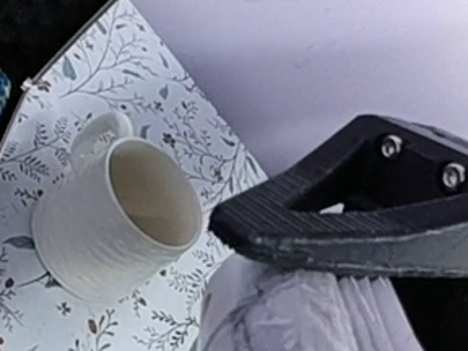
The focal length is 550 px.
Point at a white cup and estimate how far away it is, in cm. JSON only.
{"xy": [122, 216], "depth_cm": 33.6}
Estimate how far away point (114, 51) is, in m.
0.589
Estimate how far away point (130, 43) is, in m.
0.626
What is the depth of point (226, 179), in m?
0.644
